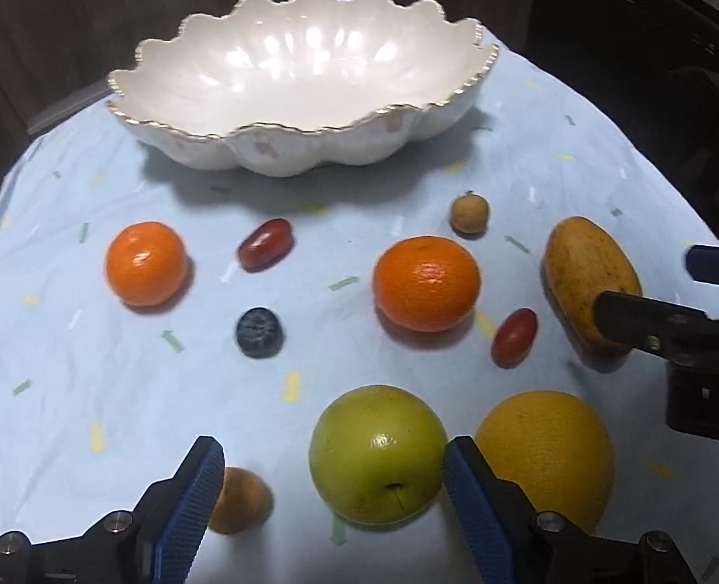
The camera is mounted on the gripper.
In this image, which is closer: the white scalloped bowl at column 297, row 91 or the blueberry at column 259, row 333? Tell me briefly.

The blueberry, it seems.

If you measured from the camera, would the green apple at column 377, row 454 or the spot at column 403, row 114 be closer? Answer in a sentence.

The closer one is the green apple at column 377, row 454.

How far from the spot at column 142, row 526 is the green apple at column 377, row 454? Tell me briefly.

Looks like 7.0 cm.

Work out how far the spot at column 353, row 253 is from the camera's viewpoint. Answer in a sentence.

I'd say 21.2 cm.

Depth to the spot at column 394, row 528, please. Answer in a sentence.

The camera is 13.2 cm from the spot at column 394, row 528.

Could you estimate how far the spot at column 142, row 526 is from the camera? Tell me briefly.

Roughly 6.3 cm.

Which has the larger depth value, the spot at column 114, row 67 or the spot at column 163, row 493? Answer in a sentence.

The spot at column 114, row 67, it's more distant.

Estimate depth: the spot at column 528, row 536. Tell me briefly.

6.6 cm, roughly.

